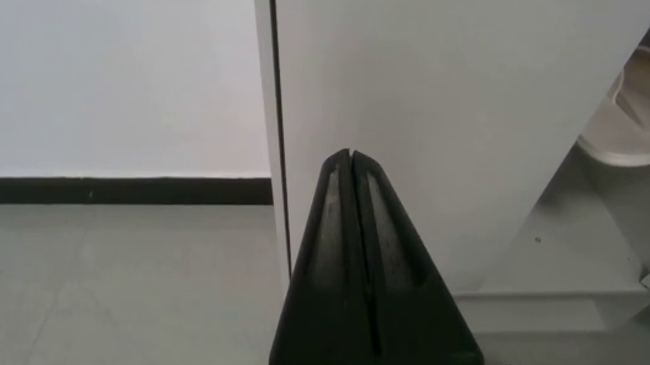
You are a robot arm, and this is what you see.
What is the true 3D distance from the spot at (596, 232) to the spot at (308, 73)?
approximately 22.2 inches
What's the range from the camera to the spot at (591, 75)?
approximately 11.8 inches
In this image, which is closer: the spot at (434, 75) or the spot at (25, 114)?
the spot at (434, 75)
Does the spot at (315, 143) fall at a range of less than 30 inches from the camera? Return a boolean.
true
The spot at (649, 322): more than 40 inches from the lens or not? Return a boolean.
false
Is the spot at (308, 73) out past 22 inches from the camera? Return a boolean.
false
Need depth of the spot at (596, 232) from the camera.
approximately 24.4 inches
